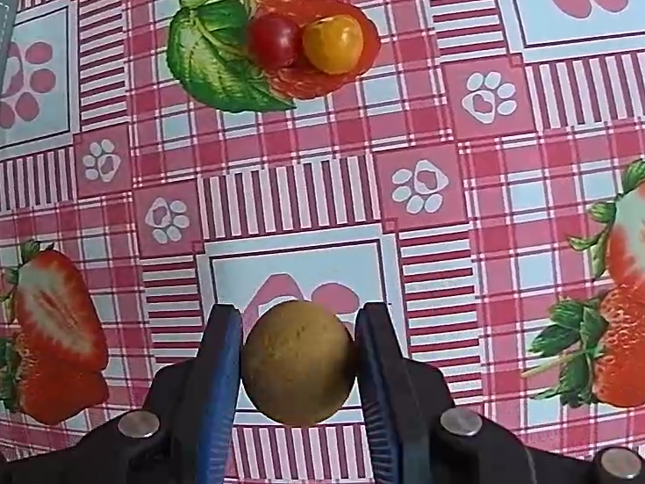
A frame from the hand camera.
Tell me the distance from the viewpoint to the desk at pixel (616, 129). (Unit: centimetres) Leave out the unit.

17.0

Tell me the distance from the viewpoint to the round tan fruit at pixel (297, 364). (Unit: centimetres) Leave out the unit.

11.0

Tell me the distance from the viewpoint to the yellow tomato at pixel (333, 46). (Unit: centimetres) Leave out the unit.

18.0

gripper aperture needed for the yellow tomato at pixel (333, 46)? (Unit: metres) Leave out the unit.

0.021

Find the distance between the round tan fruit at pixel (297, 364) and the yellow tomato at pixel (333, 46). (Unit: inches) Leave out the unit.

4.4

